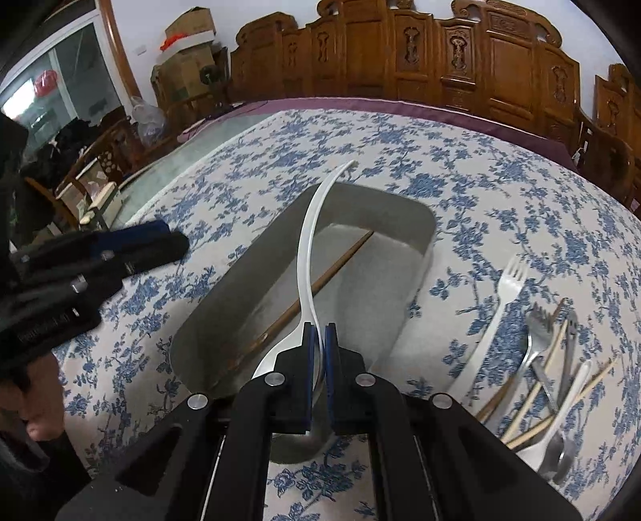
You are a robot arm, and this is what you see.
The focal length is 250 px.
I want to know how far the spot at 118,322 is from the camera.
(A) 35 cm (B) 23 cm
B
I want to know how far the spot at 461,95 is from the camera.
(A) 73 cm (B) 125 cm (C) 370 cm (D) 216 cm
A
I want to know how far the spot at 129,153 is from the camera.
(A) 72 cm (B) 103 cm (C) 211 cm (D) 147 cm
B
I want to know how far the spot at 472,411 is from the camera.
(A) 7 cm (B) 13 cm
B
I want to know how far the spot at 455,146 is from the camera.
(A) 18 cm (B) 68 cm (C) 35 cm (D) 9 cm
C
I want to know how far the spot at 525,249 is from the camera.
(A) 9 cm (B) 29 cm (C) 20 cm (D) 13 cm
C
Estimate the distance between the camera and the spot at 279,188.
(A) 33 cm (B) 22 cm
A
